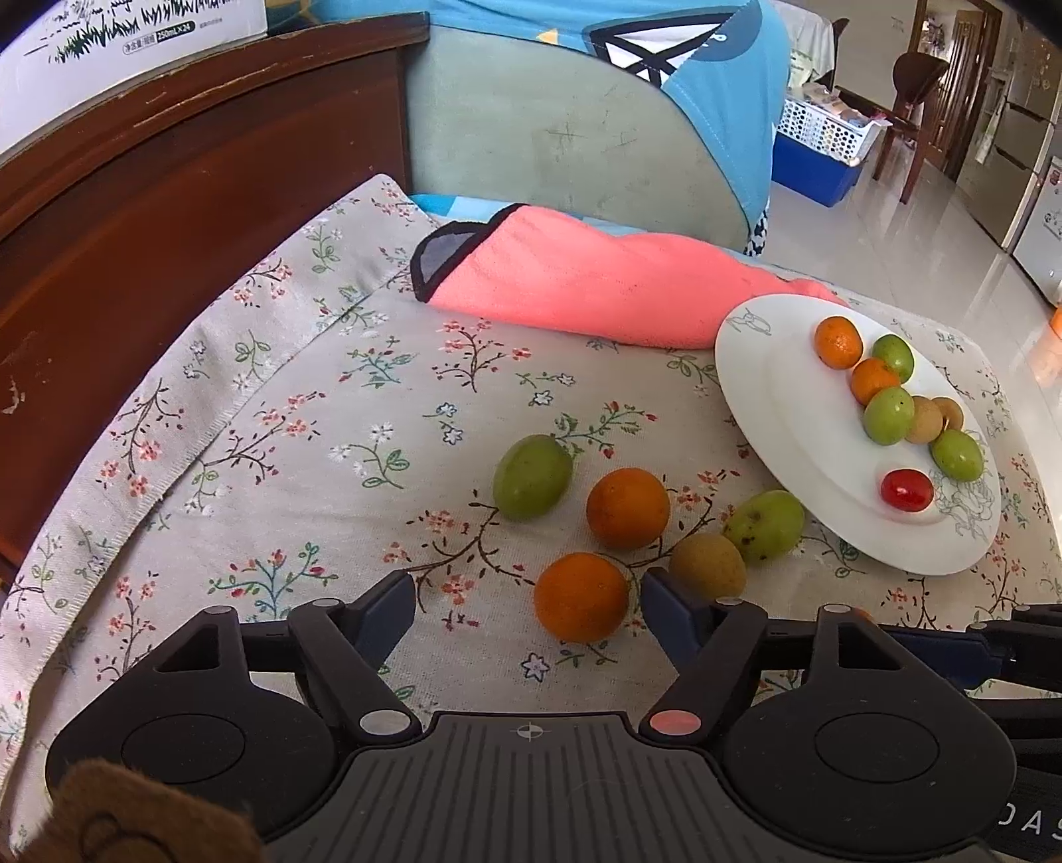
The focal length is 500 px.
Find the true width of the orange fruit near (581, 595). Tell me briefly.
Just about 3.1 centimeters.
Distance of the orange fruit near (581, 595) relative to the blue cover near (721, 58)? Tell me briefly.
Close to 37.1 centimeters.
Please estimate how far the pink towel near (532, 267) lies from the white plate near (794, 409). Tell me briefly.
Around 16.6 centimeters.
